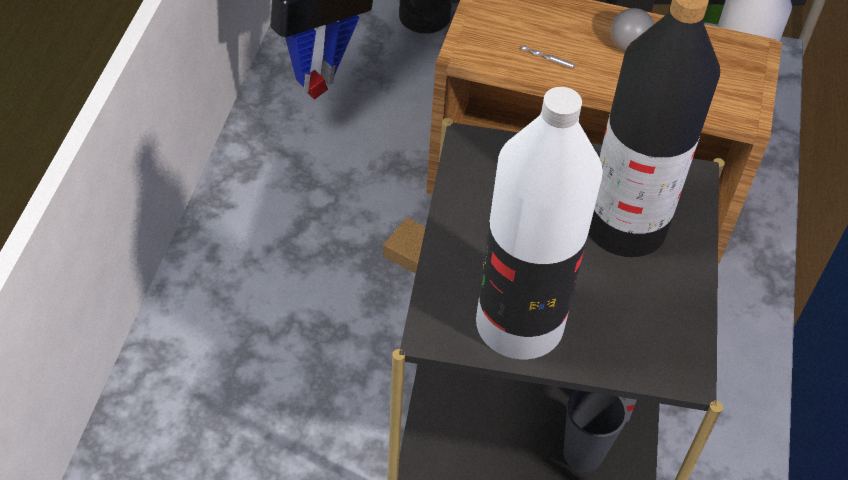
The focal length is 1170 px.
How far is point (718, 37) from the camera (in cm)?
152.7
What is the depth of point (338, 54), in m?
1.586
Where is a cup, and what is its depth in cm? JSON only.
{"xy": [593, 420], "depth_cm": 139.9}
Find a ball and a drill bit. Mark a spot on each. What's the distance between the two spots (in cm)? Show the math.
Ball: pixel (629, 27), depth ≈ 145.9 cm
Drill bit: pixel (549, 57), depth ≈ 148.3 cm
Offset across the image ≈ 10.3 cm
Depth offset = 148.3 - 145.9 = 2.4 cm
Distance = sqrt(offset across the image^2 + depth offset^2) = sqrt(10.3^2 + 2.4^2) = 10.6 cm
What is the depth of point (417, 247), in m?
1.580
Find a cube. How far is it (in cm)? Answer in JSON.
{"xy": [316, 85], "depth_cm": 159.4}
